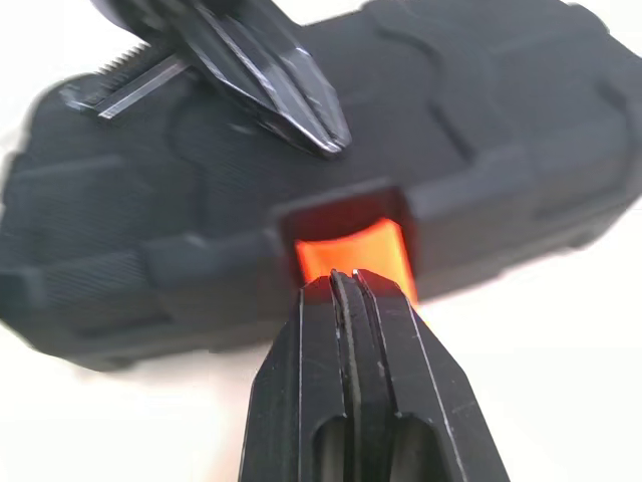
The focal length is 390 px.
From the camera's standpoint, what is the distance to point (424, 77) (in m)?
0.139

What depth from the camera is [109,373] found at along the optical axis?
161mm

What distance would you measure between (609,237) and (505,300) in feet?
0.179

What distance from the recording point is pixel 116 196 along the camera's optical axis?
0.129 meters

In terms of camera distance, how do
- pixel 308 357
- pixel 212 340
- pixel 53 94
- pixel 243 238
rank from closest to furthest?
1. pixel 308 357
2. pixel 243 238
3. pixel 212 340
4. pixel 53 94

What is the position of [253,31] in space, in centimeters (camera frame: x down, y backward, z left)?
(-6.5, -12.2, 2.2)

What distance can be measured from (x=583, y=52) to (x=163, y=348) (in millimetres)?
182

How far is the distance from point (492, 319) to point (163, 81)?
0.156 meters

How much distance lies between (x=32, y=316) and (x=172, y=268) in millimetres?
48

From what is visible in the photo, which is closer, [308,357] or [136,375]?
[308,357]

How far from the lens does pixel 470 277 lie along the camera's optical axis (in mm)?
147

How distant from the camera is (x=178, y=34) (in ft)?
0.407

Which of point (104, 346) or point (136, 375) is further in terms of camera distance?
point (136, 375)

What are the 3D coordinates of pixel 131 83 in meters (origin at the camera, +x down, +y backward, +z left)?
(-0.061, -0.151, 0.074)

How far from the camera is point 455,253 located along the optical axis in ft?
0.423

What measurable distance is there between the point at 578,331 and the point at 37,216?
0.633 ft

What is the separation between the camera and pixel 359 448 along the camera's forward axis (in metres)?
0.057

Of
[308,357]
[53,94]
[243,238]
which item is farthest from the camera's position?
[53,94]

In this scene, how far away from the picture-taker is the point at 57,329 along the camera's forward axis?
0.403 feet

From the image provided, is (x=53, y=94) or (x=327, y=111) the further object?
(x=53, y=94)

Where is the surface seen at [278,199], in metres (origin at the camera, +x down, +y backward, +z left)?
(-0.012, -0.116, 0.013)

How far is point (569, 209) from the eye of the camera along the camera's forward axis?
0.433 feet

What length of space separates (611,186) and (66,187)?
185mm
